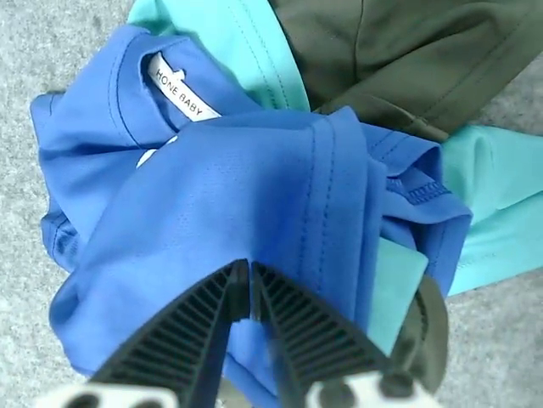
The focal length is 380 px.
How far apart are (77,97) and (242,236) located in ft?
0.383

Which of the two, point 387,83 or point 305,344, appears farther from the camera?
point 387,83

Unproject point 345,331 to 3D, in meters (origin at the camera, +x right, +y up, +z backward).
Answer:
(0.020, -0.032, -0.095)

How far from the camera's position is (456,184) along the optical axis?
0.650ft

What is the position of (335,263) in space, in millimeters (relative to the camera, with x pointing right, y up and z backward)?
(25, -22, -138)

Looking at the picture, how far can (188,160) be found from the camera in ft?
0.508

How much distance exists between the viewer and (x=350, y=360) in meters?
0.085

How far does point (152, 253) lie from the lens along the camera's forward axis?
153 millimetres

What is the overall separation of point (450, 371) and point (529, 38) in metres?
0.190

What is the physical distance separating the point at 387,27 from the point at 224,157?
113 mm

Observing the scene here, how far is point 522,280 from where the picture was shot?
21.7cm

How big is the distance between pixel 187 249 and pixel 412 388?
99 millimetres

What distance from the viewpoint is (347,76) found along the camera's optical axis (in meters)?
0.202

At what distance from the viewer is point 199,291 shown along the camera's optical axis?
11.3cm

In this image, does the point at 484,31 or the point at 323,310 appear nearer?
the point at 323,310

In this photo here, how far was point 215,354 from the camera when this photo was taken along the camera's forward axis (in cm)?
10.3

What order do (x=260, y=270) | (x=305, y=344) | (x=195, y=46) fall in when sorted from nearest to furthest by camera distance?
(x=305, y=344), (x=260, y=270), (x=195, y=46)

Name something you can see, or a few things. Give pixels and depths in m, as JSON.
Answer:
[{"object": "blue shirt", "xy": [212, 195], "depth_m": 0.151}]
